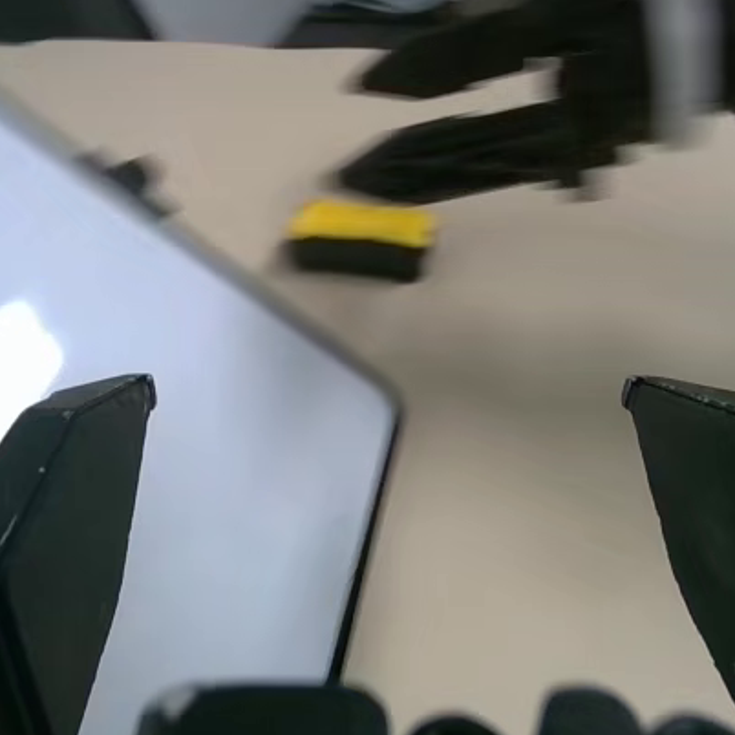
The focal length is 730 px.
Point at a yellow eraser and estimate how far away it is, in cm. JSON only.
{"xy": [335, 220], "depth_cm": 35.7}
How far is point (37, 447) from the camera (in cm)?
7.1
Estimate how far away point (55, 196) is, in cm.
22.4
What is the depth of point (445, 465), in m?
0.25
